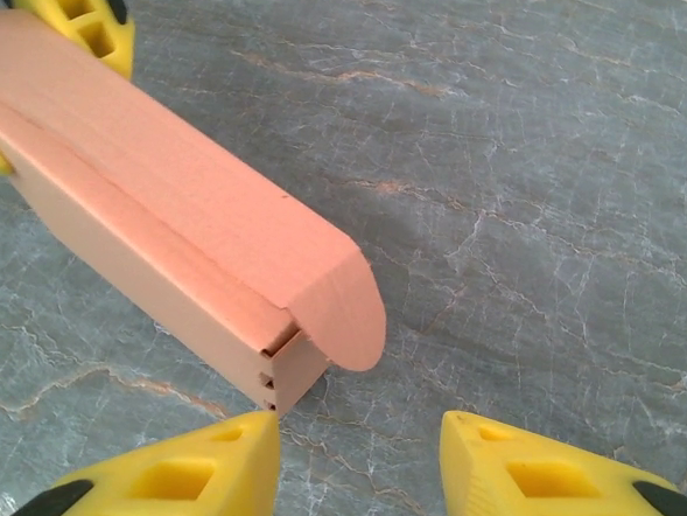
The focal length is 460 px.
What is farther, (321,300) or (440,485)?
(440,485)

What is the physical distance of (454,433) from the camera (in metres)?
0.08

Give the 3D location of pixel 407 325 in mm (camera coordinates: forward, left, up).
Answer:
(250, -35, -37)

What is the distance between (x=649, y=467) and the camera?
21.0cm

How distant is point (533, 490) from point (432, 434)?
0.514 ft

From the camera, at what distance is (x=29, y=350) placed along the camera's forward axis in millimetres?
248

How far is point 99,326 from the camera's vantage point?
254mm

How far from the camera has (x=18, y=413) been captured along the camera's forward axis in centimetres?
23.1

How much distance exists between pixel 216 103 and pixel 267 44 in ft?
0.25

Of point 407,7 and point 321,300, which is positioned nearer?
point 321,300

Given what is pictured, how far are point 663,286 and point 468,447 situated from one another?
249 millimetres

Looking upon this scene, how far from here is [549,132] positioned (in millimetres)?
320

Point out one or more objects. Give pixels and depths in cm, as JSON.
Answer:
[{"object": "box", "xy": [156, 207], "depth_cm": 12.6}]

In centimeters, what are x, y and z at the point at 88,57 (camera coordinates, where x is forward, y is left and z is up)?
(15.4, 8.5, 6.7)

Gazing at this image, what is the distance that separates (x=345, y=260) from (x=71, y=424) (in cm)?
18.7

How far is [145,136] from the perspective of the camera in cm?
13.9

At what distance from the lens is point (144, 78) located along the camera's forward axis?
35.7 centimetres

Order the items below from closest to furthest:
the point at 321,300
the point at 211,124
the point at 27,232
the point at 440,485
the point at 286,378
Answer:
the point at 321,300, the point at 286,378, the point at 440,485, the point at 27,232, the point at 211,124
